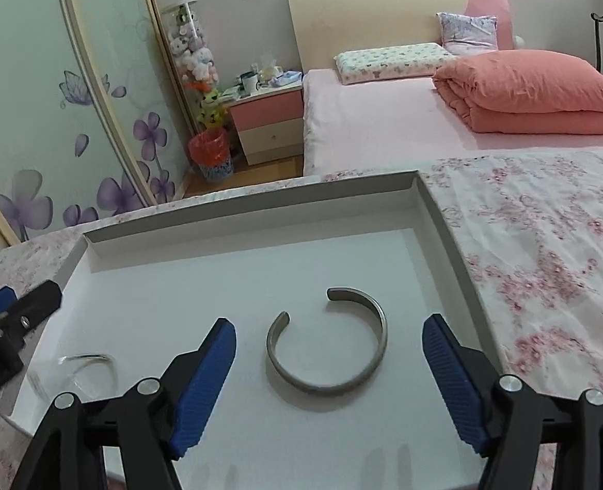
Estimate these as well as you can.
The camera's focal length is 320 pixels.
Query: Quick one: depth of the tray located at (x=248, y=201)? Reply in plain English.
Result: In this image, the depth of the tray located at (x=248, y=201) is roughly 0.250 m.
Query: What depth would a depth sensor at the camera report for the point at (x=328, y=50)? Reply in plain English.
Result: The photo places the point at (x=328, y=50) at a depth of 1.721 m.
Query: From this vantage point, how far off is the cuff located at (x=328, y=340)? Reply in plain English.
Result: The cuff located at (x=328, y=340) sits 0.177 m from the camera.
